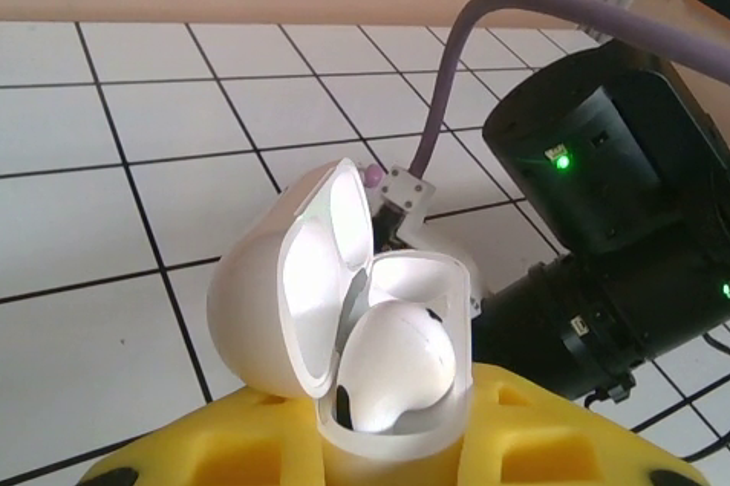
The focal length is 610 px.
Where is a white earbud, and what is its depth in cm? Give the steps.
Position in the image: (398, 352)
Opposite edges: (388, 428), (406, 302)
Span in pixels = √((406 − 388)² + (428 − 302)²) = 127 px
True span ≈ 1.7 cm
Depth = focal length × true span ÷ span in pixels = 610 × 1.7 ÷ 127 = 8.2 cm
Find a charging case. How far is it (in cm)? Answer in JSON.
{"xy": [290, 294], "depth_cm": 7.6}
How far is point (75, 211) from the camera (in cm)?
38.5
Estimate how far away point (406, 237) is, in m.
0.282
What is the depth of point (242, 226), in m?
0.416
